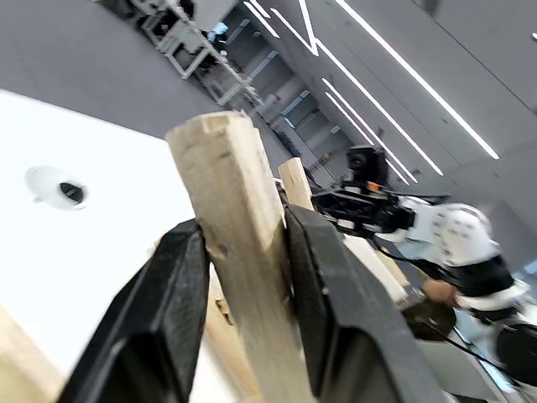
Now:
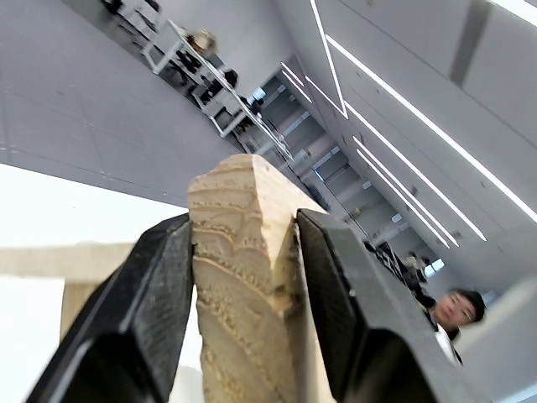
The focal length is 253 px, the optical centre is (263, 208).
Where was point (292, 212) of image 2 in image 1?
moved
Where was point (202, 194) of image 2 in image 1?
moved
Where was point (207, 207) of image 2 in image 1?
moved
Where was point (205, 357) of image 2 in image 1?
moved
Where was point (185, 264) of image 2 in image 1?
on the gripper
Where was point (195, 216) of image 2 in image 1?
moved
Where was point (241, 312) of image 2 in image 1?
moved
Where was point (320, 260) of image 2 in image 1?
on the gripper
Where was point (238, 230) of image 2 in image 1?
moved
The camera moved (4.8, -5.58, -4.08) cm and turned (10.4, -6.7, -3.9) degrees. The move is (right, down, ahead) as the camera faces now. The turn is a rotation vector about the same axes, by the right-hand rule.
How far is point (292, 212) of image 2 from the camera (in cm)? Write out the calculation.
Match in image 1: it moved, so can't triangulate
Estimated depth ≈ 9.4 cm
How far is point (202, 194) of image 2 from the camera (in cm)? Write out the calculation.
Match in image 1: it moved, so can't triangulate
Estimated depth ≈ 9.5 cm
